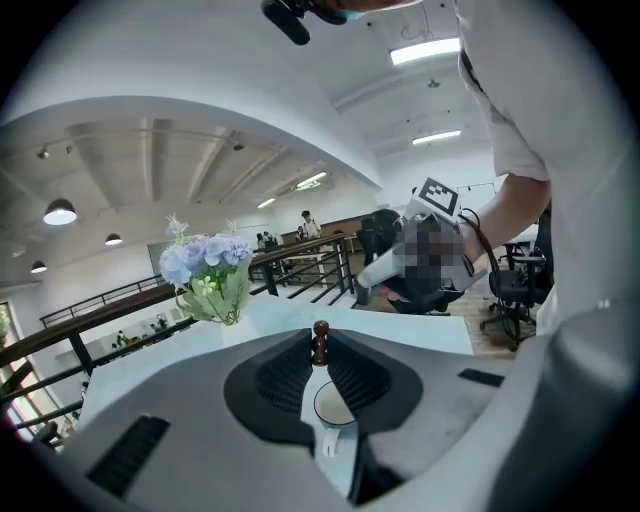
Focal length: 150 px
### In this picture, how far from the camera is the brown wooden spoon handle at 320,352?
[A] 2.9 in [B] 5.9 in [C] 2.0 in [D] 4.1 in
[D]

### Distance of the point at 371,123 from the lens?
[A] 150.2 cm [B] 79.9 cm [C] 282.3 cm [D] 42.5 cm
[C]

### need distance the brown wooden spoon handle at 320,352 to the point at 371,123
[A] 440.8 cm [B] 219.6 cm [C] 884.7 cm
[A]

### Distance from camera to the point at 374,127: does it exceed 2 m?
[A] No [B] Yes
[B]

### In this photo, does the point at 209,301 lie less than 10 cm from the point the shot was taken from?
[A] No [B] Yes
[A]

